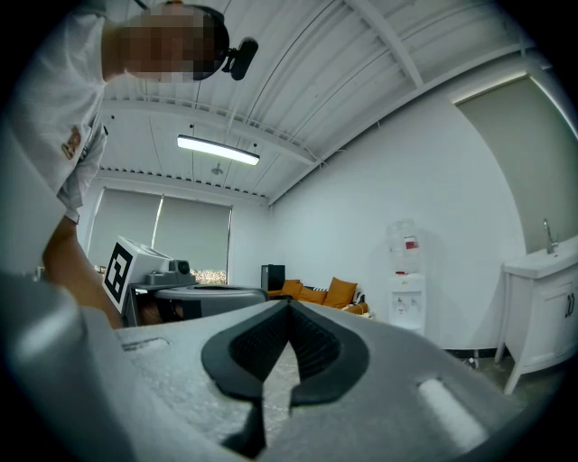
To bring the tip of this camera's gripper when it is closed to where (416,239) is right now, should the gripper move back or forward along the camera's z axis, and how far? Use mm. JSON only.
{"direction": "forward", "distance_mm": 811}

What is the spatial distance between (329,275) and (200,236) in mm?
2897

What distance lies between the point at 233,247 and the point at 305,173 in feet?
7.812

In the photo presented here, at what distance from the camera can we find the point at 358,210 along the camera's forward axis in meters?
1.682

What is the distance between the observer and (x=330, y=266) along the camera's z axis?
195.8 cm

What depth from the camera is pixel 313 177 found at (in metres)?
2.554

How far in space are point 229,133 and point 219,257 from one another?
2613mm

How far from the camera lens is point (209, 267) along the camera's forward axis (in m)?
2.835

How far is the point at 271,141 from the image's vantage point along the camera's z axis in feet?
6.042

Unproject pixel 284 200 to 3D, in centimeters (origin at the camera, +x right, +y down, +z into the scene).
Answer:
(-15.9, -77.6, 340.7)

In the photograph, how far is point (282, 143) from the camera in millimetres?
1949

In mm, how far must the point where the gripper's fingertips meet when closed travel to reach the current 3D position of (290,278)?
2808

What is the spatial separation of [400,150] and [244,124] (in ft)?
6.887

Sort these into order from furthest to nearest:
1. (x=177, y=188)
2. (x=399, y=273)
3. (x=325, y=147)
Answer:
(x=177, y=188) > (x=325, y=147) > (x=399, y=273)

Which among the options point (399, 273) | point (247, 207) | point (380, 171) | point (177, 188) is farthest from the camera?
point (247, 207)

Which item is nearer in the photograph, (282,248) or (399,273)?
(399,273)

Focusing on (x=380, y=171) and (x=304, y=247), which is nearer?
(x=380, y=171)

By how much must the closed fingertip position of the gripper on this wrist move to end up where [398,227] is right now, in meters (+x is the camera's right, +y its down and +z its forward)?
(0.968, -0.083, 0.912)

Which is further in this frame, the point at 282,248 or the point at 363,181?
the point at 282,248

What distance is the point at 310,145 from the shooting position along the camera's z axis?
2146mm

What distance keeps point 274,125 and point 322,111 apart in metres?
0.744

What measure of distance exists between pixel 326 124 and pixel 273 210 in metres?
2.611

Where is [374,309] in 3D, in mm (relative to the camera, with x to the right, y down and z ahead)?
(967, 898, 1292)

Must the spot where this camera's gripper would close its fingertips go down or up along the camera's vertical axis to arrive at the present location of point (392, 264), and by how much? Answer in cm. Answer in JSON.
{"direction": "down", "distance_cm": 25.7}

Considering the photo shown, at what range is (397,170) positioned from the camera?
1.251 metres

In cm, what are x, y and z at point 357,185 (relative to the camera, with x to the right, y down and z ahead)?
(93.0, -63.7, 172.6)

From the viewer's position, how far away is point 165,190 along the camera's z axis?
8.195ft
